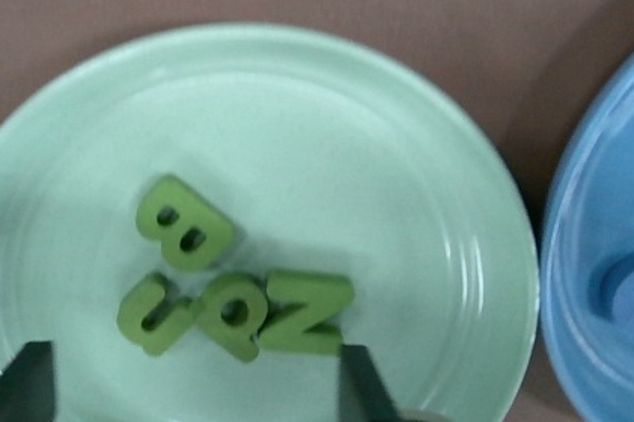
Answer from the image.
(1) Up or down from the gripper's aim in the wrist cam: how far to the small green letter near 175,217 (m)?
Solution: Up 0.041 m.
(2) Which way is the green plate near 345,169 from the hand, and how far along each of the hand's axes (m)?
Solution: Right 0.049 m, up 0.057 m and forward 0.040 m.
(3) The gripper needs to line up with the small green letter near 175,217; what side-to-side move does that take (m)?
Solution: Left 0.009 m.
